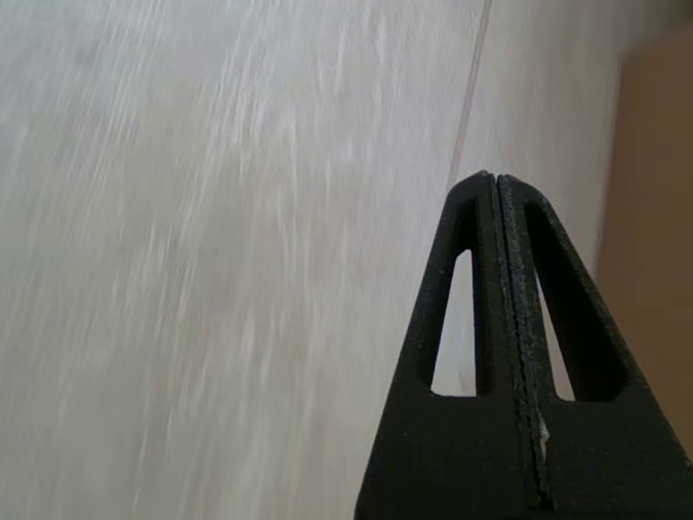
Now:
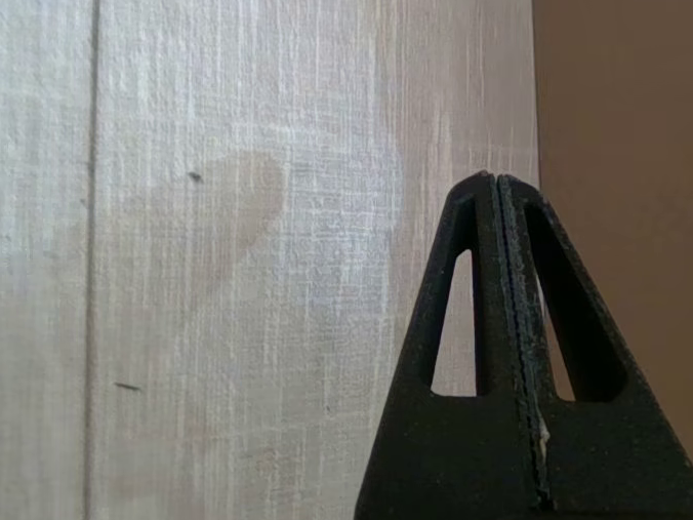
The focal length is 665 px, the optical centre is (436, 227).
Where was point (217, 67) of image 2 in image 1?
hidden
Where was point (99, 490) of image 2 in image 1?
out of view
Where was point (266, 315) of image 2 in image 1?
hidden
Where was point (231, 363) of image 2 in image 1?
hidden
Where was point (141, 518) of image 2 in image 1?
out of view
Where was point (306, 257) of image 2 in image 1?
hidden
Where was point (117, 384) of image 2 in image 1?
hidden
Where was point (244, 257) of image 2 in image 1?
hidden
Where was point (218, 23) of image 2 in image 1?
hidden
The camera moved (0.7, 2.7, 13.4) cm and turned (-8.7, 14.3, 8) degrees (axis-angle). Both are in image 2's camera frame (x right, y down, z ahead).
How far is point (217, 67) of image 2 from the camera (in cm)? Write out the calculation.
Match in image 1: hidden, so can't triangulate
Estimated depth ≈ 15.1 cm
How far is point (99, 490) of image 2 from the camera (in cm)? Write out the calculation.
Match in image 1: out of view, so can't triangulate
Estimated depth ≈ 14.3 cm
